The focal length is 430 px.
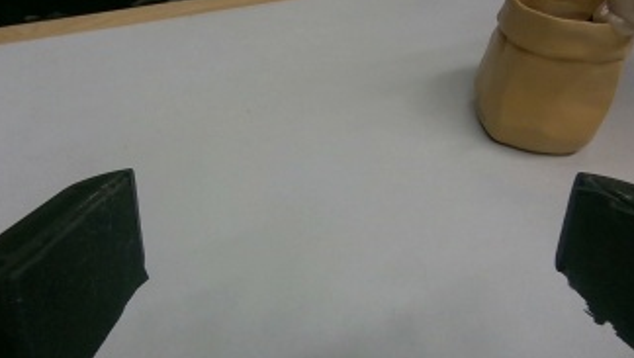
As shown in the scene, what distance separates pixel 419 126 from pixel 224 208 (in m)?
0.138

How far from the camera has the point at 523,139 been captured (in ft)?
0.824

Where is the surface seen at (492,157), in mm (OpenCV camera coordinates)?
(105, -13, 255)

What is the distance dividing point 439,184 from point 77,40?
1.063ft

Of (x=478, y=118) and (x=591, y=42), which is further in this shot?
(x=478, y=118)

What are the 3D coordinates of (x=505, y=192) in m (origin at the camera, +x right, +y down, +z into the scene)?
(0.103, 0.007, 0.233)

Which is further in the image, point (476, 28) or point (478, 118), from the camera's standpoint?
point (476, 28)

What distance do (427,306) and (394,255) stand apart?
0.029m

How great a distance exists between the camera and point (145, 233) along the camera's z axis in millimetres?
208

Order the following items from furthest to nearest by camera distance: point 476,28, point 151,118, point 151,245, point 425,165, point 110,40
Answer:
1. point 476,28
2. point 110,40
3. point 151,118
4. point 425,165
5. point 151,245

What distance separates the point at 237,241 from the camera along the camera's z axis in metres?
0.206

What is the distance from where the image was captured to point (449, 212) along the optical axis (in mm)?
222

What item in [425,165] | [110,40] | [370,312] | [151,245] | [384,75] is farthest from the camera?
[110,40]

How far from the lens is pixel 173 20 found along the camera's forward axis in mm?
390

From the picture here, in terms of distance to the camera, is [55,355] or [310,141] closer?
[55,355]

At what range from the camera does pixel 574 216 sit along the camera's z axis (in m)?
0.082

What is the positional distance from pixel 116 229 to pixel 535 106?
23.1 centimetres

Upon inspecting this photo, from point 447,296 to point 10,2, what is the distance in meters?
1.864

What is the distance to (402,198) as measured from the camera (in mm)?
229

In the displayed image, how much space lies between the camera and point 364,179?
239 millimetres

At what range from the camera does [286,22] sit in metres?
0.391

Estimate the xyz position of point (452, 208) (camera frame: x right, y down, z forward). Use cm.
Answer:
(7.1, 1.5, 22.4)

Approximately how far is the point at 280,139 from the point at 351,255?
9.5 centimetres
